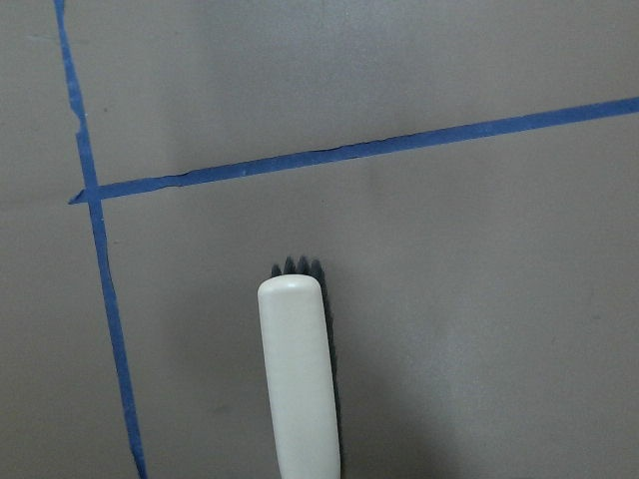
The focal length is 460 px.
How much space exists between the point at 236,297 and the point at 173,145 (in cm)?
11.8

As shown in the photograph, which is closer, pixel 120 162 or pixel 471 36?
pixel 471 36

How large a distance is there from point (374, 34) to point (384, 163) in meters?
0.087

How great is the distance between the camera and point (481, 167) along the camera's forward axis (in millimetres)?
315

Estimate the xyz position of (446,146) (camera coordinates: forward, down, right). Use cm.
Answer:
(31.6, -6.3, 8.6)

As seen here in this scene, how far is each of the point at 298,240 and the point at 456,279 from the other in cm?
11.4

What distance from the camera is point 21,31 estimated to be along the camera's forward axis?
332 millimetres

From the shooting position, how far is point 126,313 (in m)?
0.342

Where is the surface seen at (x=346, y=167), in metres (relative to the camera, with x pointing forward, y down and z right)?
(0.322, -0.049, 0.018)

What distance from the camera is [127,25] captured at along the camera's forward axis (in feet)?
1.069

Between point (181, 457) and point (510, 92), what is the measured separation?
0.353m

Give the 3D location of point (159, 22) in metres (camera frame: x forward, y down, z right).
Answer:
(0.324, -0.152, -0.114)

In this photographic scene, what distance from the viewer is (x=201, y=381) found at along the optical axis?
13.44 inches

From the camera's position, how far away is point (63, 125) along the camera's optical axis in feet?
1.098

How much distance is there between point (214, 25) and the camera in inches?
12.65

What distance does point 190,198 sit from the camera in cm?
33.2

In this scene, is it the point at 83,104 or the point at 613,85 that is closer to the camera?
the point at 613,85

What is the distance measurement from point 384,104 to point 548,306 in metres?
0.180

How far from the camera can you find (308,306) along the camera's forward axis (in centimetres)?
27.5

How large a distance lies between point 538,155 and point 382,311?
0.150 meters
